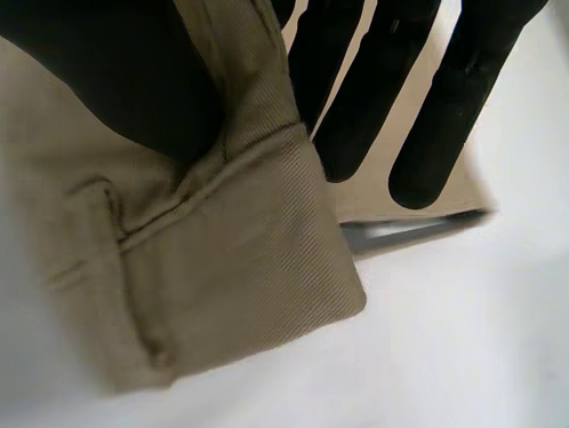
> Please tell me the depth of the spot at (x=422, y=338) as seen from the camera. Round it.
27 centimetres
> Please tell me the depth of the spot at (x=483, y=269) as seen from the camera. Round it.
33 centimetres
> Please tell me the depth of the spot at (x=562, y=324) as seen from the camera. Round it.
37 centimetres
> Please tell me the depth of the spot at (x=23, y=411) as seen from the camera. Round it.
15 centimetres
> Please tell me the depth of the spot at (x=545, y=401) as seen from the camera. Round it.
33 centimetres
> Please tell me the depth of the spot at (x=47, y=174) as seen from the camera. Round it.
16 centimetres
